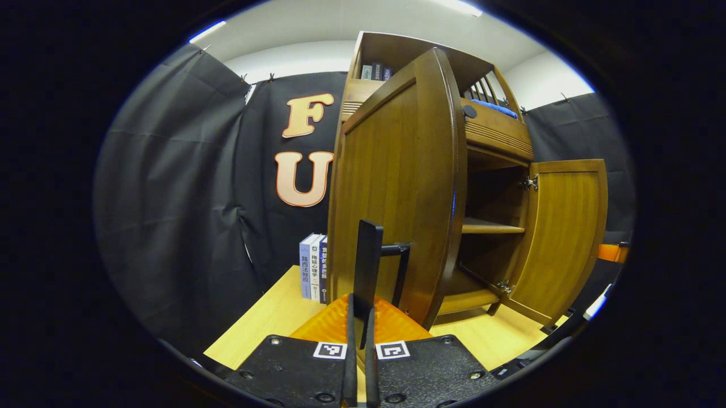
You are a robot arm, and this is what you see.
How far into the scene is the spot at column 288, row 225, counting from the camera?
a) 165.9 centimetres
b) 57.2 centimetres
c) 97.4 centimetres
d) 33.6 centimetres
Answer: c
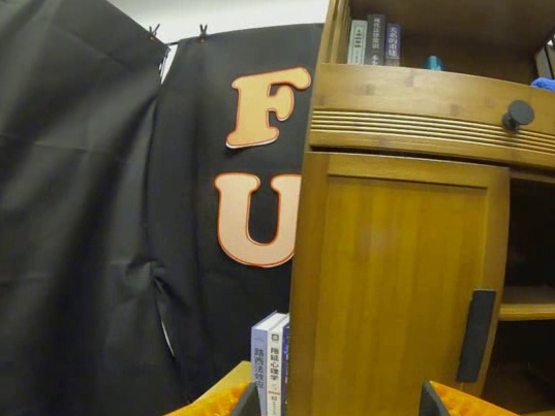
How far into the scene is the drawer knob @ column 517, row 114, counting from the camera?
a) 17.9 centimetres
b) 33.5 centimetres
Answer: b
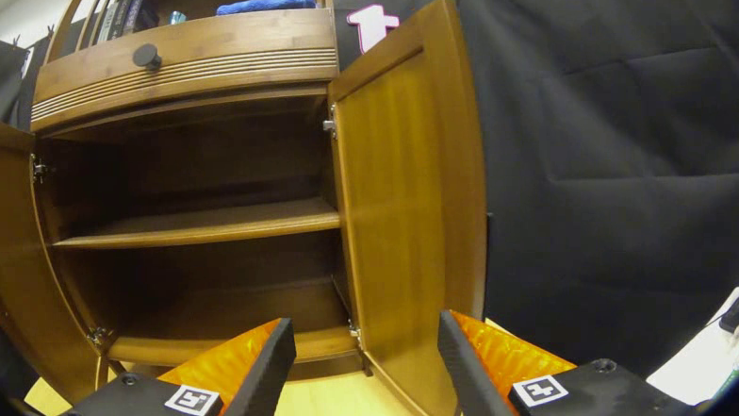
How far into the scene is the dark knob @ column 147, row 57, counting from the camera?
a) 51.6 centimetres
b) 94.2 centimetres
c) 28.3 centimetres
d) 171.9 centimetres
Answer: c
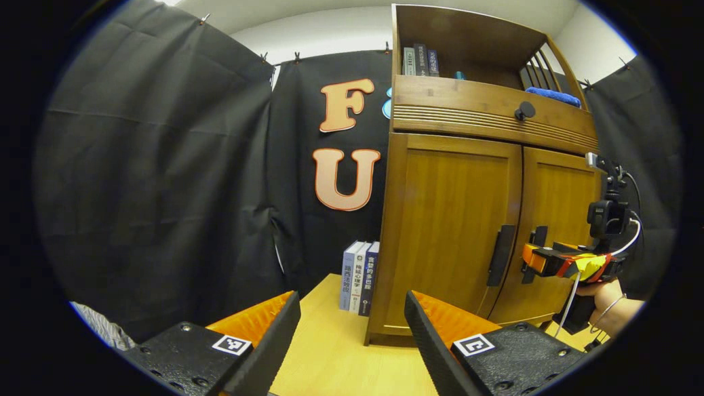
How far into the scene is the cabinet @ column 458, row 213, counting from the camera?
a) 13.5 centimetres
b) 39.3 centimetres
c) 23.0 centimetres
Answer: b
